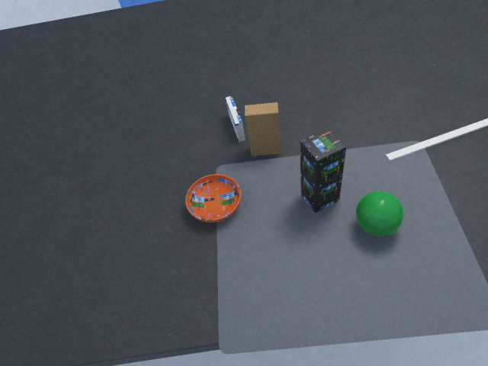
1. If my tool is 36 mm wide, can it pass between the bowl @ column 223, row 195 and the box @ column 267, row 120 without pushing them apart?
Yes
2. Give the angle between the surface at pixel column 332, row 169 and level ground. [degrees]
90
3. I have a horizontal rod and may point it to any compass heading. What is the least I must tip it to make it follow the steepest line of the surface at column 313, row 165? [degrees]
90
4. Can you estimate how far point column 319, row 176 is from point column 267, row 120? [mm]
156
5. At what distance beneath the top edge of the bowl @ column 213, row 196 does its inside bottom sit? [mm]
24
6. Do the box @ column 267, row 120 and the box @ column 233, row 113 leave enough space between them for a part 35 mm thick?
No
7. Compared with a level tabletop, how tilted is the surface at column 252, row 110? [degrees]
2
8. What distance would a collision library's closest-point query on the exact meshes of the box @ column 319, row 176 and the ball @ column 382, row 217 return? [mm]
38
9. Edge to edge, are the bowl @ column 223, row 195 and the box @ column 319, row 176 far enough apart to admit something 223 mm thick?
No
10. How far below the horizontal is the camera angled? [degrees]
53
